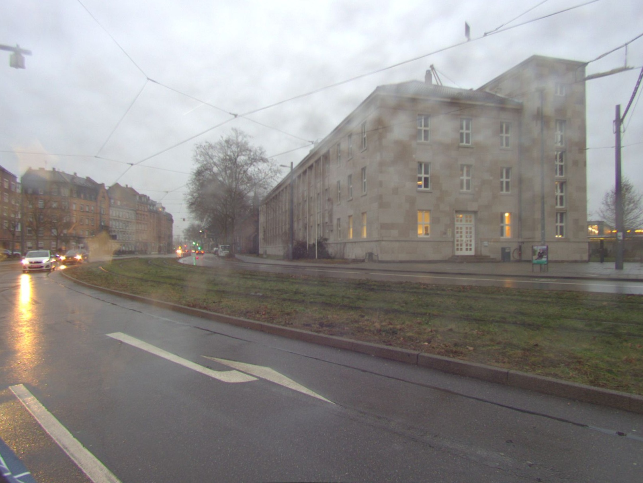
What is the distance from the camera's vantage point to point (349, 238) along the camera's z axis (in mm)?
35722

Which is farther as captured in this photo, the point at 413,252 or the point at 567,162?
the point at 567,162

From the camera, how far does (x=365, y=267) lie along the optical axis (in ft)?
84.3

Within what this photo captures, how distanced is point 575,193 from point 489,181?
6.77m

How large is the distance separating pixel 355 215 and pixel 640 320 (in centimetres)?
2666

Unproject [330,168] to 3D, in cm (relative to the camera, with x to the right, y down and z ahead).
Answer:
(89, -729, 4105)

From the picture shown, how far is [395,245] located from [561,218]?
1376 cm

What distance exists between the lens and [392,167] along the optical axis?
2965 centimetres

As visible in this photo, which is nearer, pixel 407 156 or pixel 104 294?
pixel 104 294

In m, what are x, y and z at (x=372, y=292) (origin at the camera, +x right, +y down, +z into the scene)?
(1.64, 1.57, 12.99)

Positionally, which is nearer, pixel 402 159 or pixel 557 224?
pixel 402 159

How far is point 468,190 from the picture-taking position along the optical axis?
31571 mm

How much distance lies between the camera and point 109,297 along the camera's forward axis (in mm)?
11825

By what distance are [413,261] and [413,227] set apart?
95.1 inches

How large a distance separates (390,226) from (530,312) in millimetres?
21080

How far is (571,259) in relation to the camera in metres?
31.8

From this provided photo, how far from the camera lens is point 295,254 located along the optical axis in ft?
126

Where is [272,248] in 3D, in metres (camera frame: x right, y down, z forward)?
(-9.59, 1.29, 77.86)

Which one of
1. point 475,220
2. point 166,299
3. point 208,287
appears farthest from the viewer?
point 475,220

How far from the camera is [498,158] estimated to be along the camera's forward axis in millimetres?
32083

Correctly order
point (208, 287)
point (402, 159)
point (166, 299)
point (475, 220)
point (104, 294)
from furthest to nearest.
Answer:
point (475, 220) → point (402, 159) → point (208, 287) → point (104, 294) → point (166, 299)

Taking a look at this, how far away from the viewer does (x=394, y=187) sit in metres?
29.6

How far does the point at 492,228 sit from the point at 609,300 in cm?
2202
